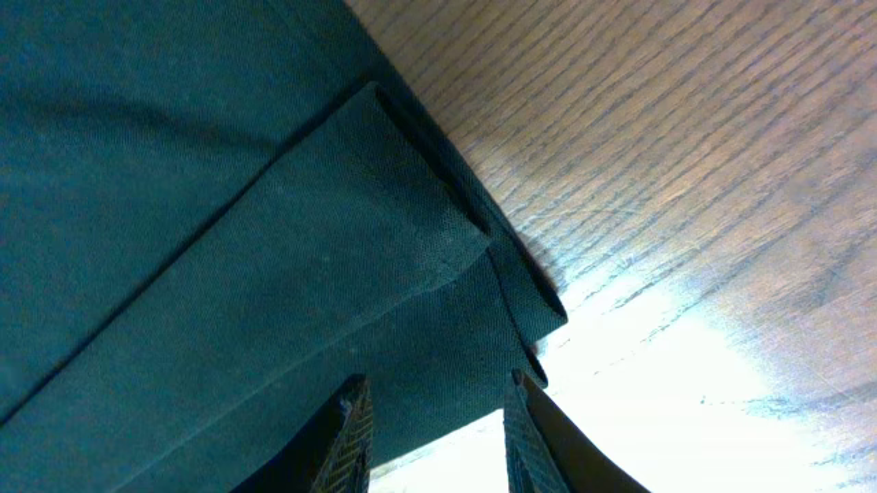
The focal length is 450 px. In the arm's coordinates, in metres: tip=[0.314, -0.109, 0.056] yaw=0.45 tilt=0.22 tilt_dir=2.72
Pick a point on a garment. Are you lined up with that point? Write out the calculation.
Garment: at (261, 245)
Spot straight below the gripper: (462, 292)
Error right in the picture ≈ -0.077 m
Error up in the picture ≈ 0.014 m
Picture right, in the arm's axes = (cos(yaw), sin(yaw)) = (cos(0.45), sin(0.45)) = (0.900, 0.435)
Picture up, in the arm's axes = (-sin(yaw), cos(yaw)) = (-0.435, 0.900)
Move = error right × picture right + error up × picture up = -0.077 × (0.900, 0.435) + 0.014 × (-0.435, 0.900) = (-0.075, -0.021) m
Target = tip + move = (0.314, -0.109) + (-0.075, -0.021) = (0.239, -0.130) m
Length of the move = √((-0.075)² + (-0.021)²) = 0.078 m
Lined up (within 0.02 m)? 0.078 ≥ 0.02, so no
